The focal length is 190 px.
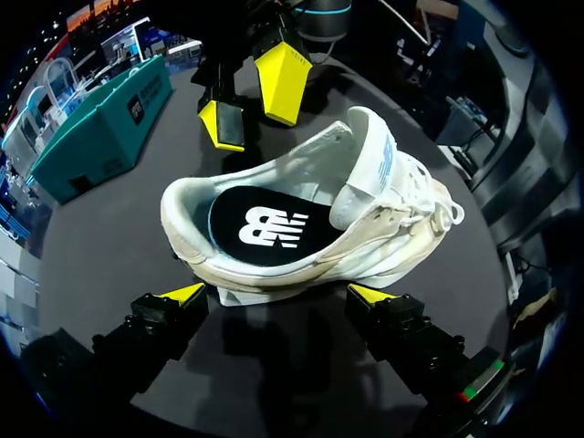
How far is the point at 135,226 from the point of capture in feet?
0.674

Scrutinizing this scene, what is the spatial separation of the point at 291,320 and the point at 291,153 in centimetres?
14.4

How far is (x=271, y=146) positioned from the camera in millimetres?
274

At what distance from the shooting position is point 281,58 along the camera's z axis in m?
0.084

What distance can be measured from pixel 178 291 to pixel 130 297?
0.523 ft

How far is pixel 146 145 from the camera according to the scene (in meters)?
0.291

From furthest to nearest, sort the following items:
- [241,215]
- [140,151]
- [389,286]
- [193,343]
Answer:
[140,151]
[389,286]
[193,343]
[241,215]

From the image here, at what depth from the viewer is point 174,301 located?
68 millimetres

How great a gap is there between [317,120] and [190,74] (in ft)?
1.965

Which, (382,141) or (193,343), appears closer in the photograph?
(382,141)

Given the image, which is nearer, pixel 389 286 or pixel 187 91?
pixel 389 286

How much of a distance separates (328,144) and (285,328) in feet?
0.519

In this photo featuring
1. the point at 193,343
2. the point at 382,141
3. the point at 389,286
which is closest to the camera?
the point at 382,141

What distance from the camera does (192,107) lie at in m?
0.353

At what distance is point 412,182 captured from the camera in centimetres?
11.5

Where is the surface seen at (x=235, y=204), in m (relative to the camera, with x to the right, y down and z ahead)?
(-0.032, -0.009, 0.122)

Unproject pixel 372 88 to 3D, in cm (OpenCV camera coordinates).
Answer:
(25.1, -37.8, 42.4)

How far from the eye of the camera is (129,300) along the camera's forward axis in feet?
0.518

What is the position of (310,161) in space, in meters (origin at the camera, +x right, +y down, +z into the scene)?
(0.018, -0.040, 0.133)

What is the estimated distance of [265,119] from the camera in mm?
311

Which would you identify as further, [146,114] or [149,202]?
[146,114]

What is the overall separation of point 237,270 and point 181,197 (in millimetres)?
49

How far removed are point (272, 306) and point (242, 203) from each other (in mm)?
103
